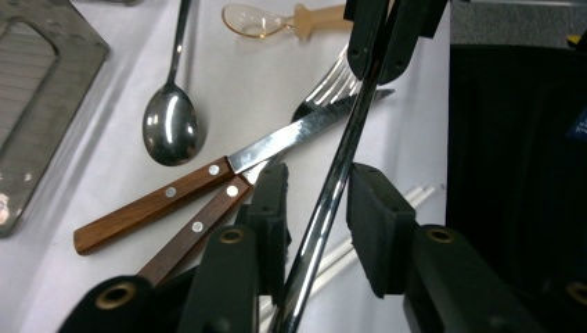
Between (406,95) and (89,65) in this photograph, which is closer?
(406,95)

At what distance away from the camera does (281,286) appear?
7.5 centimetres

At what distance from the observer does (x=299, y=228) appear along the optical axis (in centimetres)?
16.7

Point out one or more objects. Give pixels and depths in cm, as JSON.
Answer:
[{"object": "fork", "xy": [332, 83], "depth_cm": 19.6}, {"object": "thin shiny metal stick", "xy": [330, 189], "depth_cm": 9.0}, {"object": "amber plastic spoon", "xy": [265, 21], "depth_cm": 22.2}, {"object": "steel spoon", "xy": [170, 125], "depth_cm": 18.7}]

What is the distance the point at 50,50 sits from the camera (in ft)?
0.595

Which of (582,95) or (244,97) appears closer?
(244,97)

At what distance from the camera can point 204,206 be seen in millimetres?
176

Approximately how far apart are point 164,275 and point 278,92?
128 millimetres

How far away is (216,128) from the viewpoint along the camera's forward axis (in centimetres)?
19.5

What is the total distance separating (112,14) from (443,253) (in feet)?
0.952

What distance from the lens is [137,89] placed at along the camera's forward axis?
0.697 feet

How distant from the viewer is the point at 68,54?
193 mm

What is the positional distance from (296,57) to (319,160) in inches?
3.09

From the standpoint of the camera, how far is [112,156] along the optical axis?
19.5 centimetres

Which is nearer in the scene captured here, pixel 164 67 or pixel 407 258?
pixel 407 258

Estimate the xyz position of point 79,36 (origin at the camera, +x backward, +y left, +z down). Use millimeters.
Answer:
(-198, 142, -87)

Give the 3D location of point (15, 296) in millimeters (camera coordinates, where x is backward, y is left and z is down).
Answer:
(-169, 156, 73)

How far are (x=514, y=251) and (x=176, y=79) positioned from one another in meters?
0.256
